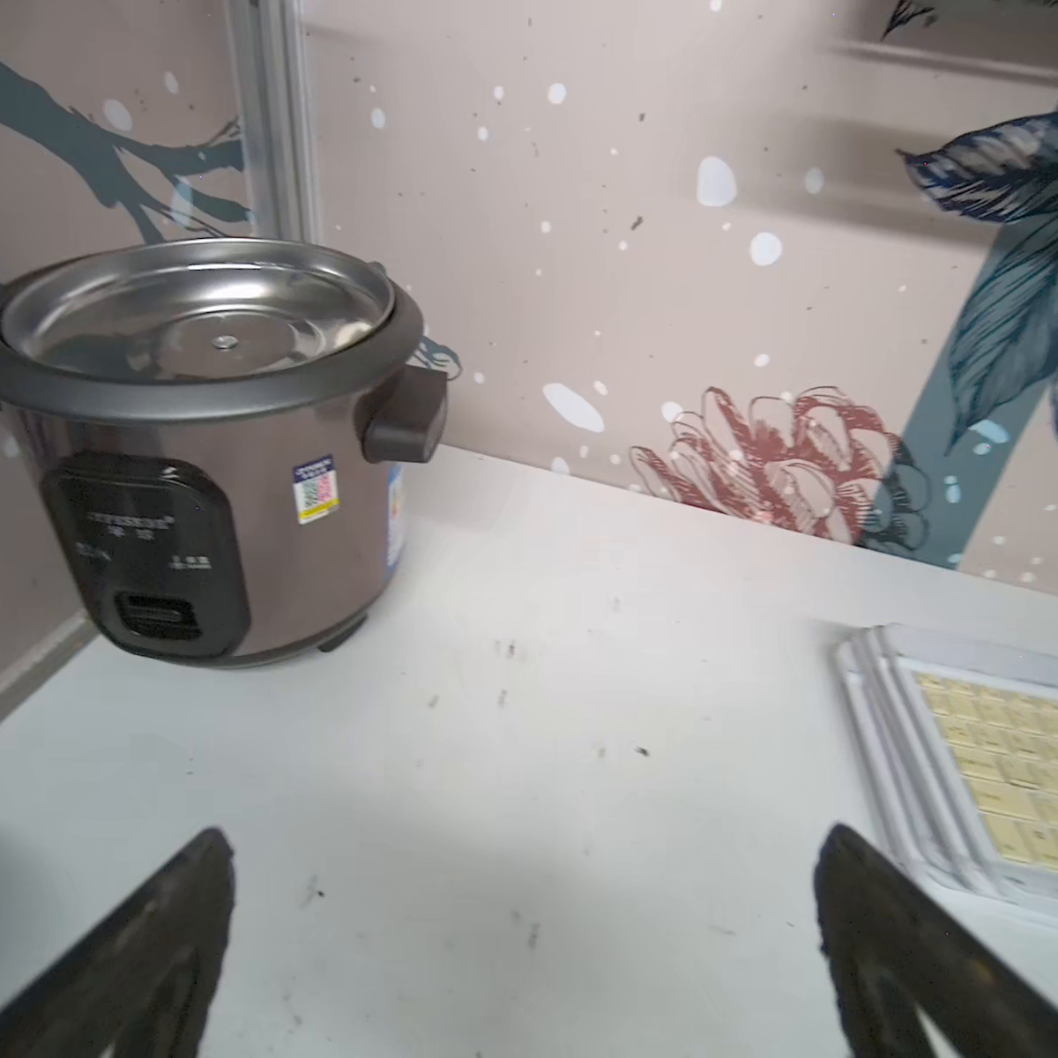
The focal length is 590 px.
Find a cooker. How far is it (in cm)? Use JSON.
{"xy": [201, 448], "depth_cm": 22.6}
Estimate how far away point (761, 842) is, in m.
0.291
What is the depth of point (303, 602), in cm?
29.6
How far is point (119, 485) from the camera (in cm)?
22.4
